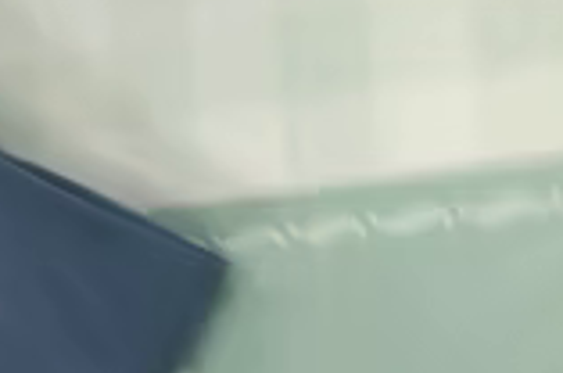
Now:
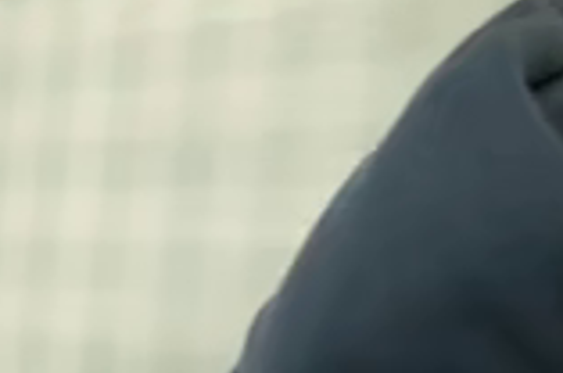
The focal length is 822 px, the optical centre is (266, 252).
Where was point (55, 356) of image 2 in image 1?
out of view
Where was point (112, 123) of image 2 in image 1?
out of view
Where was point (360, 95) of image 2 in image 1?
out of view
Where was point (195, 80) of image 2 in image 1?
out of view
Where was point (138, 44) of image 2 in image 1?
out of view
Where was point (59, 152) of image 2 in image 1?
out of view
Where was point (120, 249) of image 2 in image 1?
out of view
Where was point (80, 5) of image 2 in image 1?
out of view
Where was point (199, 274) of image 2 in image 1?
out of view
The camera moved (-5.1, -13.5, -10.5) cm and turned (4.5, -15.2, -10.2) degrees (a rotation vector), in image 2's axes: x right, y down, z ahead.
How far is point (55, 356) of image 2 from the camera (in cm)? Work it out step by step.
In image 1: out of view, so can't triangulate
Estimated depth ~ 68.9 cm
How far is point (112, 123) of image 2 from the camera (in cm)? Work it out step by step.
In image 1: out of view, so can't triangulate
Estimated depth ~ 66.7 cm
